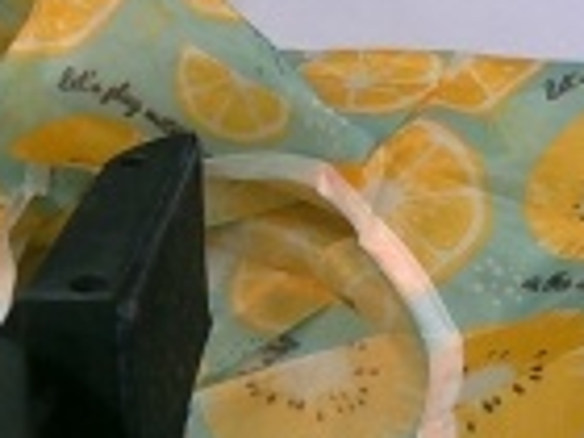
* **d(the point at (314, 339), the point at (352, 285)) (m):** 0.018
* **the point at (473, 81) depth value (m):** 0.224
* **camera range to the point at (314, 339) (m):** 0.241
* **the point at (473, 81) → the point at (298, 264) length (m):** 0.071
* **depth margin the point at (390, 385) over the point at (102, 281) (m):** 0.123
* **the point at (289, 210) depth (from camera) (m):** 0.251
